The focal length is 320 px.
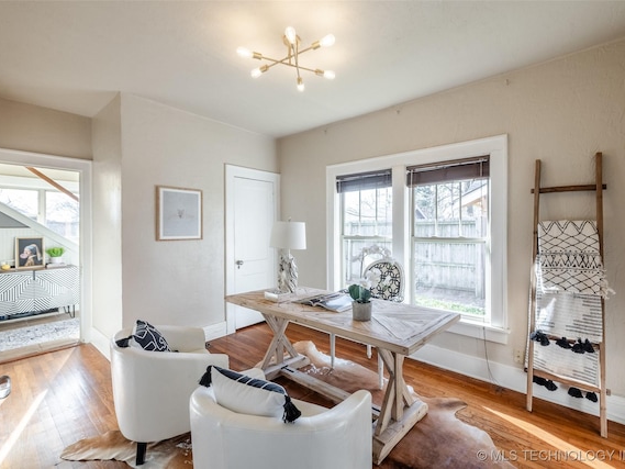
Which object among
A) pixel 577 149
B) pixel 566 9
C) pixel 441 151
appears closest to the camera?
pixel 566 9

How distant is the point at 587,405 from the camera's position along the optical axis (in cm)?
226

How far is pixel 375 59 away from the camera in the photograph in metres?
2.46

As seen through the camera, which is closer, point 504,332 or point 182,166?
point 504,332

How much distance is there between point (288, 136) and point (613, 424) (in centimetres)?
436

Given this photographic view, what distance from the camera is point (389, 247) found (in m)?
3.57

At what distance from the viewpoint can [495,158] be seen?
270cm

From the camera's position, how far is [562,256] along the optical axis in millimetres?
2260

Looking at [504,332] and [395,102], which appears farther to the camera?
[395,102]

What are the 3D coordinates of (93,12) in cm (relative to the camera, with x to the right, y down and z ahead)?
(-134, -136, 201)

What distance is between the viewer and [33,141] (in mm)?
3411

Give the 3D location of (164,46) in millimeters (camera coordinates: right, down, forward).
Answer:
(-1069, -1363, 2352)

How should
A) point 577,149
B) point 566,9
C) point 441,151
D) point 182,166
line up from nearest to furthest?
point 566,9
point 577,149
point 441,151
point 182,166

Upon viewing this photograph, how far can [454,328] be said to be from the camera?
294cm

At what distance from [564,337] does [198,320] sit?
3.51 meters

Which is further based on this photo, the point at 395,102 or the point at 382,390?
the point at 395,102

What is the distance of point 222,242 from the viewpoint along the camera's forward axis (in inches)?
157

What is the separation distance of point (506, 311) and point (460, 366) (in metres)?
0.69

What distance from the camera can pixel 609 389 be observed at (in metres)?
2.21

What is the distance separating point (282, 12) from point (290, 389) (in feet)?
9.04

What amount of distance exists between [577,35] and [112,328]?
471 centimetres

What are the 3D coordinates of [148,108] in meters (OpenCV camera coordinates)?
(-1.66, -1.29, 3.31)

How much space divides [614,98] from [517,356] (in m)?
2.08
